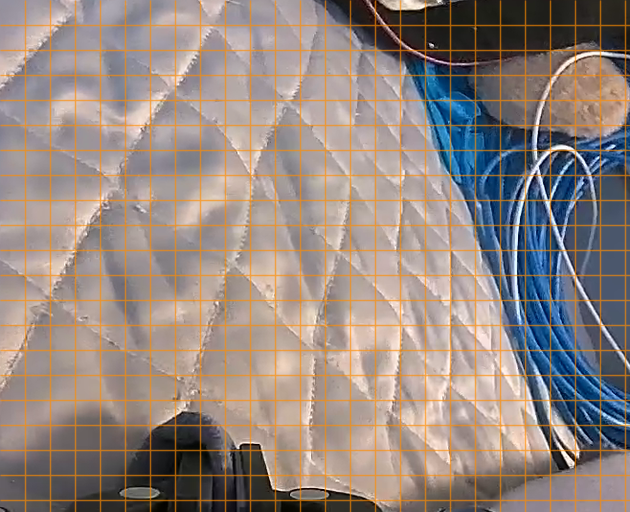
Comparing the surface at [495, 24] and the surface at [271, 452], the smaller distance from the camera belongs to the surface at [271, 452].
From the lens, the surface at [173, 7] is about 246 mm away.
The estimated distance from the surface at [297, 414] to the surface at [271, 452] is 21 mm.
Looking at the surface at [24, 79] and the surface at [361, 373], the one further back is the surface at [361, 373].
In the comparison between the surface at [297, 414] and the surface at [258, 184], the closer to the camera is the surface at [297, 414].
